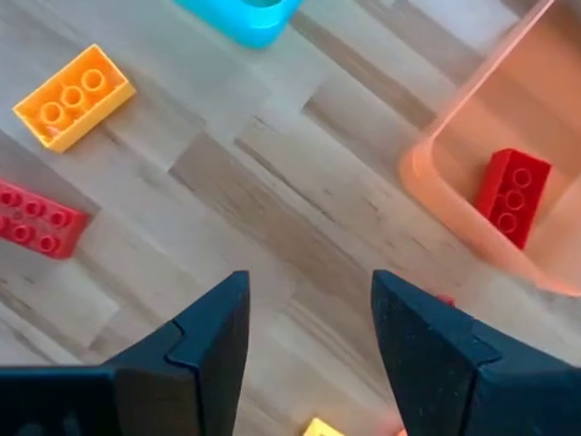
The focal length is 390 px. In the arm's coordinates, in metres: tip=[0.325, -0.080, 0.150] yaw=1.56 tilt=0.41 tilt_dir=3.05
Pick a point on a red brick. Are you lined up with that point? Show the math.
Red brick: pixel (513, 193)
Going straight down, the gripper lands at: (286, 257)
Gap right in the image: about 0.152 m
Gap up in the image: about 0.044 m
Image right, in the arm's axes = (cos(yaw), sin(yaw)) = (cos(1.56), sin(1.56)) = (0.011, 1.000)
Image up, in the arm's axes = (-sin(yaw), cos(yaw)) = (-1.000, 0.011)
Move = gap right * image right + gap up * image up = 0.152 * (0.011, 1.000) + 0.044 * (-1.000, 0.011) = (-0.042, 0.152) m
Goal = tip + move = (0.325, -0.080) + (-0.042, 0.152) = (0.283, 0.072) m
Distance to move = sqrt((-0.042)^2 + 0.152^2) = 0.158 m
Lined up (within 0.02 m)? 0.158 >= 0.02, so no
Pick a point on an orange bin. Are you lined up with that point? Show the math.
Orange bin: pixel (562, 144)
Going straight down, the gripper lands at: (286, 257)
Gap right in the image: about 0.206 m
Gap up in the image: about 0.082 m
Image right, in the arm's axes = (cos(yaw), sin(yaw)) = (cos(1.56), sin(1.56)) = (0.011, 1.000)
Image up, in the arm's axes = (-sin(yaw), cos(yaw)) = (-1.000, 0.011)
Move = gap right * image right + gap up * image up = 0.206 * (0.011, 1.000) + 0.082 * (-1.000, 0.011) = (-0.080, 0.207) m
Goal = tip + move = (0.325, -0.080) + (-0.080, 0.207) = (0.245, 0.127) m
Distance to move = sqrt((-0.080)^2 + 0.207^2) = 0.222 m
Lined up (within 0.02 m)? 0.222 >= 0.02, so no
